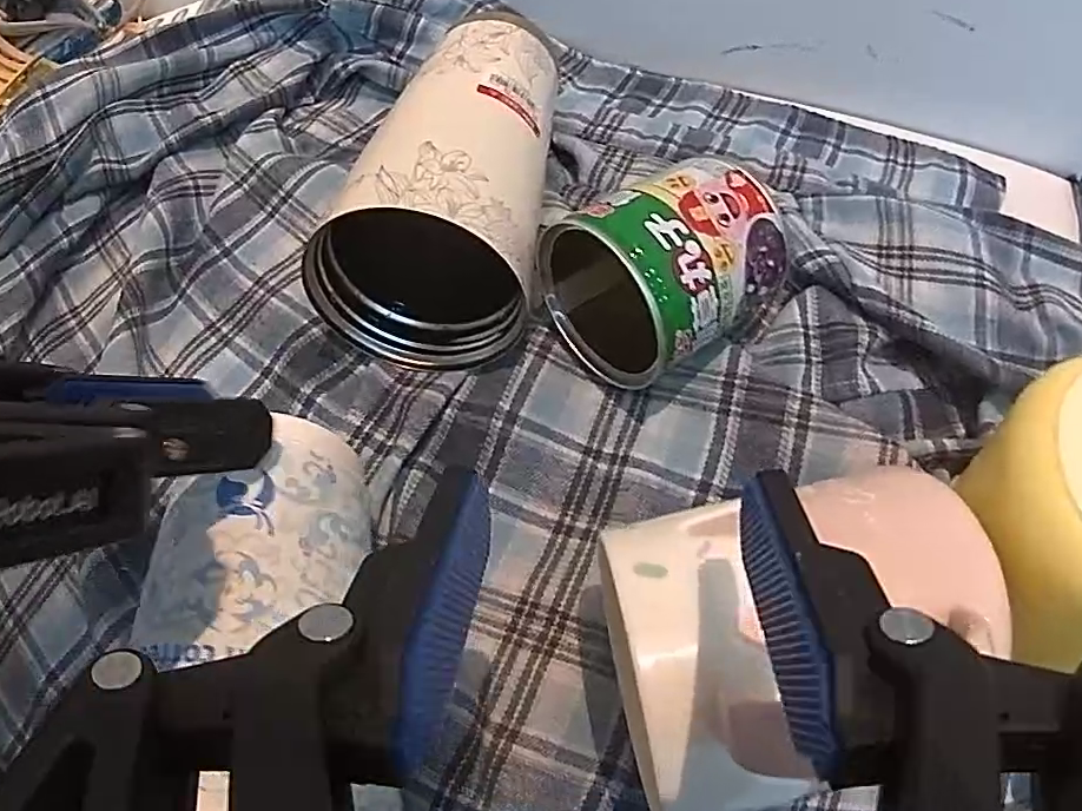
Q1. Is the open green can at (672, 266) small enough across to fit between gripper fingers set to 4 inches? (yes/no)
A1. Yes

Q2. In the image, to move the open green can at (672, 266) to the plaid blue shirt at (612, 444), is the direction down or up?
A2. Down

